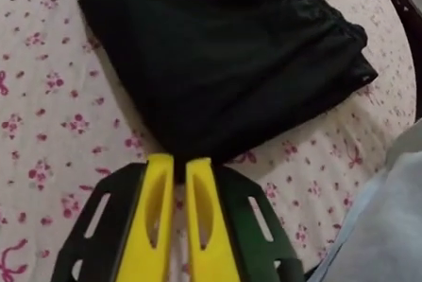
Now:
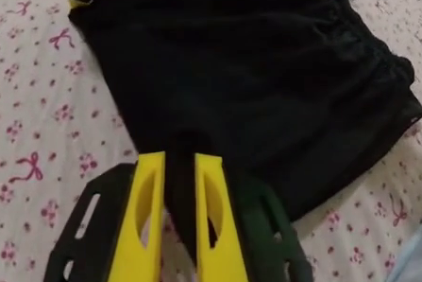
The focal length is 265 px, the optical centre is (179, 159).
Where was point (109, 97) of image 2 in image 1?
[80, 28]
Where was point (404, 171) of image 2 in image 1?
[357, 122]
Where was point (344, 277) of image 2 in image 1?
[304, 208]
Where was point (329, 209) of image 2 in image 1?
[286, 141]
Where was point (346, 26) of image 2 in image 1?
out of view
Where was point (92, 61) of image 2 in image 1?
out of view
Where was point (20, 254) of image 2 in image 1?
out of view
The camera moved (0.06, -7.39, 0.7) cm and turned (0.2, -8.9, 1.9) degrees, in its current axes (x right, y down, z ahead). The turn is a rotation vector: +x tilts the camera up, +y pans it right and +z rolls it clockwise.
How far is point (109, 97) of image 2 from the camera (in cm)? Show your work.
Same point in image 1: (80, 28)
Lens distortion: too large to triangulate
Depth by eye ~ 26.2 cm
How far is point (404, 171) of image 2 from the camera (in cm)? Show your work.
Same point in image 1: (357, 122)
Lens distortion: too large to triangulate
Depth by eye ~ 26.6 cm
